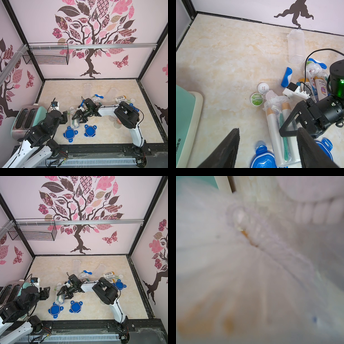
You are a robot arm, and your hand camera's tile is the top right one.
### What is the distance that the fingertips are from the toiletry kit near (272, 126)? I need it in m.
Approx. 0.148 m

